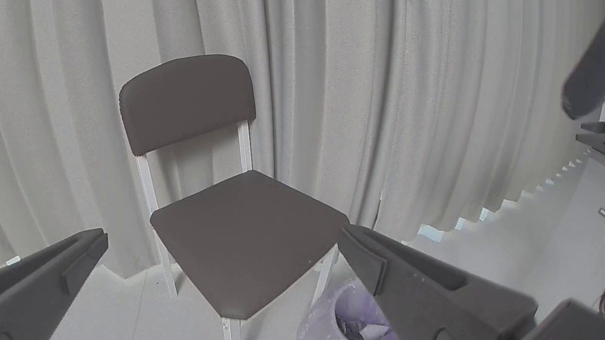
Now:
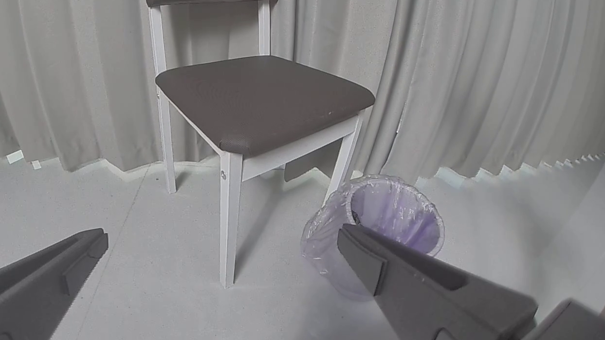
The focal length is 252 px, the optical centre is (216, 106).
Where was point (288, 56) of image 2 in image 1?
[269, 167]
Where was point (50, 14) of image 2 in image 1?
[35, 145]
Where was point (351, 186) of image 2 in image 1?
[335, 292]
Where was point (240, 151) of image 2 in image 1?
[237, 317]
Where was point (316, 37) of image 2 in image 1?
[294, 157]
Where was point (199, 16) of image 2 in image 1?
[182, 141]
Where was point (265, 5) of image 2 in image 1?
[243, 124]
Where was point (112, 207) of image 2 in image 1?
[119, 316]
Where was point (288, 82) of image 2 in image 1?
[272, 220]
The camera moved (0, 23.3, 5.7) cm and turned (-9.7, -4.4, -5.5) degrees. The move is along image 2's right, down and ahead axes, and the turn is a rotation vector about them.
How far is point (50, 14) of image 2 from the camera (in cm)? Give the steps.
Match in image 1: (35, 145)
Lens distortion: too large to triangulate
Depth ~ 66.4 cm
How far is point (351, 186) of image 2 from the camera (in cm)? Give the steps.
Match in image 1: (335, 292)
Lens distortion: too large to triangulate
Depth ~ 51.4 cm
